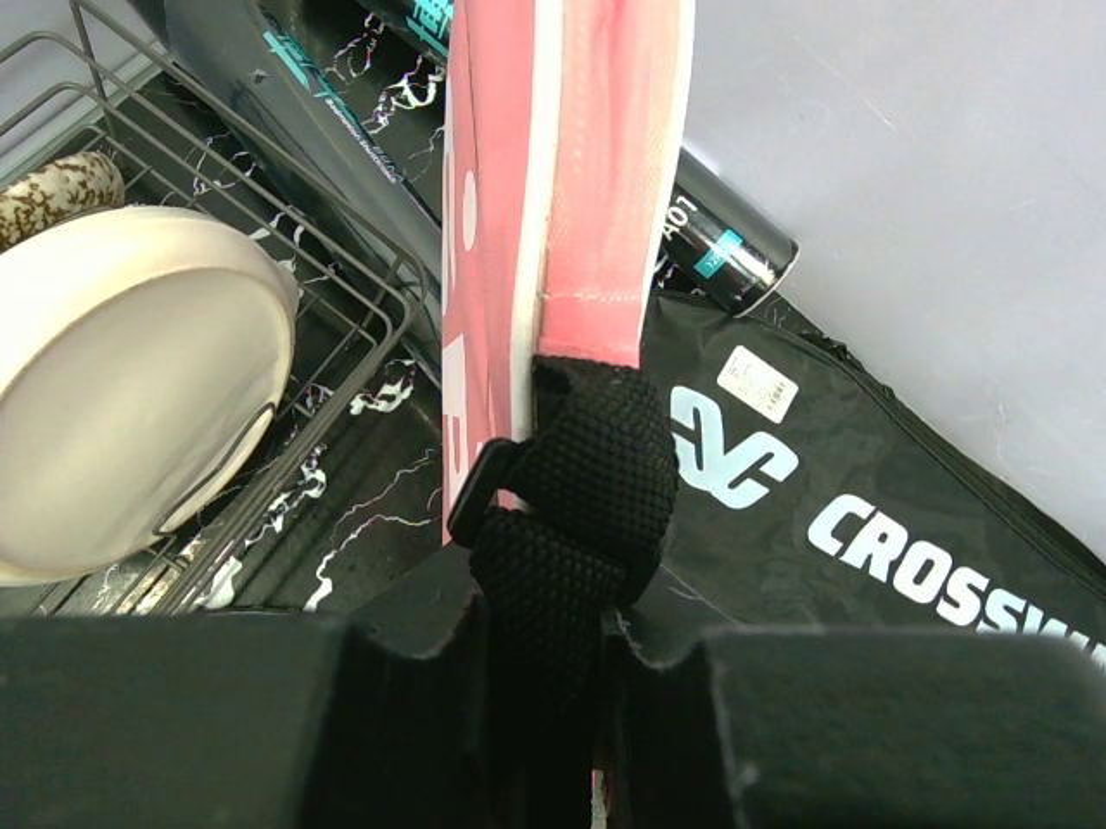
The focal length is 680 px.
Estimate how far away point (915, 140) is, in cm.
37.4
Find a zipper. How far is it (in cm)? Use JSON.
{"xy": [1065, 551], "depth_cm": 57.3}
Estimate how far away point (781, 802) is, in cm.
3.2
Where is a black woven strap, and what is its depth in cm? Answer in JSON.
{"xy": [593, 475], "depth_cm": 8.8}
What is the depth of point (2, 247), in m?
0.286
